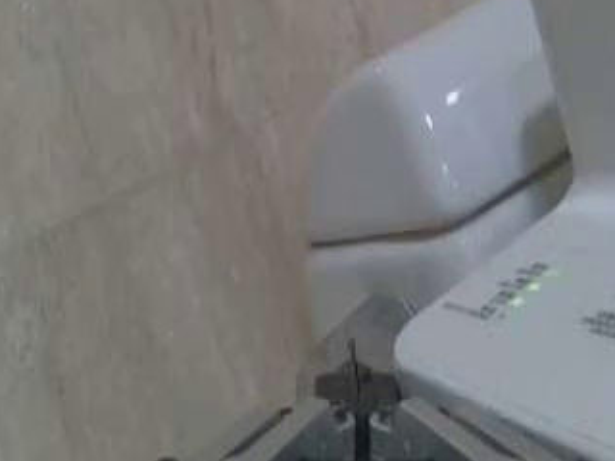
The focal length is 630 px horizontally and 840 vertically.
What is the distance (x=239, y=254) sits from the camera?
1.227 ft

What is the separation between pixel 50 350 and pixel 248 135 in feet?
0.472

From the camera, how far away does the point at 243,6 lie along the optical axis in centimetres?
39.5

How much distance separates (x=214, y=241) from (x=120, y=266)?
54 millimetres

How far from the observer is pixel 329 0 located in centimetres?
42.1

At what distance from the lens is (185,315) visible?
35.7 centimetres

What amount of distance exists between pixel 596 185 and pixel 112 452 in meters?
0.256

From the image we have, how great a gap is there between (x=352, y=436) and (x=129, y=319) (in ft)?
0.711

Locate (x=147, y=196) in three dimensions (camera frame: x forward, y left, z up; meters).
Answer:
(0.357, 0.091, 0.015)

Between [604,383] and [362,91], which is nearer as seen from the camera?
[604,383]

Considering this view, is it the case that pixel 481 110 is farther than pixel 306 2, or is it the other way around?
pixel 306 2

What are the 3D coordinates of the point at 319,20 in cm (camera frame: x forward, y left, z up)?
(41.6, -0.9, 10.7)

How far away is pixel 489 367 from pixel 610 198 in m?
0.087

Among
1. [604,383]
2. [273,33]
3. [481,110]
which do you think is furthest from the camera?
[273,33]

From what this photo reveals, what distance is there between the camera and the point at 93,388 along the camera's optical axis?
334mm

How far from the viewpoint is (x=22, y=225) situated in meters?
0.330

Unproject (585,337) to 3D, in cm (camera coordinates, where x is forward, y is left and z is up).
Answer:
(17.0, -7.7, -2.2)

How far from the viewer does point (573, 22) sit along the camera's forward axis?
223 mm

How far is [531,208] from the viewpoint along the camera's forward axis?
0.279 metres

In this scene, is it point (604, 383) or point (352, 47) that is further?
point (352, 47)

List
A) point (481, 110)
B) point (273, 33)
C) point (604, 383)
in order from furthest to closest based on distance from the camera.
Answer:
point (273, 33) > point (481, 110) > point (604, 383)

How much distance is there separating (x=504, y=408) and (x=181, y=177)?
0.247 metres

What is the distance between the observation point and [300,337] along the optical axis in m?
0.383
